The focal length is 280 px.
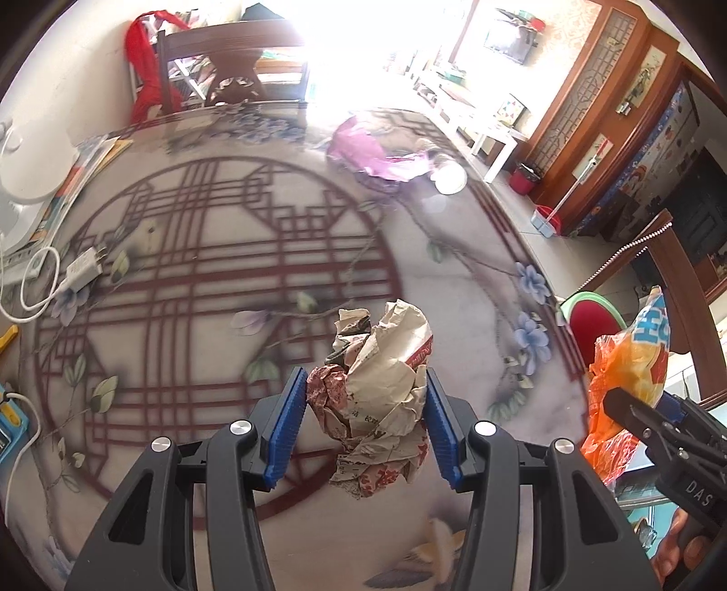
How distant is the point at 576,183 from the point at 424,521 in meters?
2.30

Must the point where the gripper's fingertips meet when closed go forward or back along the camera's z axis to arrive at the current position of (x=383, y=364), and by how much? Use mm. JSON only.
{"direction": "back", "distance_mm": 29}

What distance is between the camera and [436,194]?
0.37 meters

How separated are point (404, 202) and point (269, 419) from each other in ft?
1.05

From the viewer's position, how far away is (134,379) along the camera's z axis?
0.17m

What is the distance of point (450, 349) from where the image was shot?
0.25 meters

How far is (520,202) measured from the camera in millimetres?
1941

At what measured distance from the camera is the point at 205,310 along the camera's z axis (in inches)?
8.47

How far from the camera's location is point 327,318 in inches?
9.36

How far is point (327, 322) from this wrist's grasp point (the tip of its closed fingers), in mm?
112

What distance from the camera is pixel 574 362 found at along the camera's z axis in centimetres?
27.0

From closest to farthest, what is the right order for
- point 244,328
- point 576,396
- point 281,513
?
point 281,513, point 244,328, point 576,396

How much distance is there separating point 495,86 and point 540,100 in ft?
2.29

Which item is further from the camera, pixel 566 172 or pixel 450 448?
pixel 566 172

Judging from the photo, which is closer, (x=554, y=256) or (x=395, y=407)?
(x=395, y=407)

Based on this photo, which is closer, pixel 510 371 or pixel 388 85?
pixel 510 371

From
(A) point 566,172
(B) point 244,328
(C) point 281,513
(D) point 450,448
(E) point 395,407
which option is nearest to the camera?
(D) point 450,448

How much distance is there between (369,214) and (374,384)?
0.26 metres

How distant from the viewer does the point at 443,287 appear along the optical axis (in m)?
0.28

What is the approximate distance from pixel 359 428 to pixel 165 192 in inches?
14.26

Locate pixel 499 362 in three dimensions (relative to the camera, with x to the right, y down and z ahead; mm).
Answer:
(136, 56, 253)

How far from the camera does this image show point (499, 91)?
2.06 m

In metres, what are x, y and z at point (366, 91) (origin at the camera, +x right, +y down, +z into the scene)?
(0.031, -2.477, 2.530)

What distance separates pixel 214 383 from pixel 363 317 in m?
0.14

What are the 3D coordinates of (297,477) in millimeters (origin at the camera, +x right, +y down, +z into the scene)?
(-47, 123, 170)

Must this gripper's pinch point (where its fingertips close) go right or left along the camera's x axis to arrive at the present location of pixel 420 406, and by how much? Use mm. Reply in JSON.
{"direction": "right", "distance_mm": 22}

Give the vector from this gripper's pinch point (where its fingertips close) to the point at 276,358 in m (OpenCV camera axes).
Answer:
(-0.068, 0.006, 0.080)
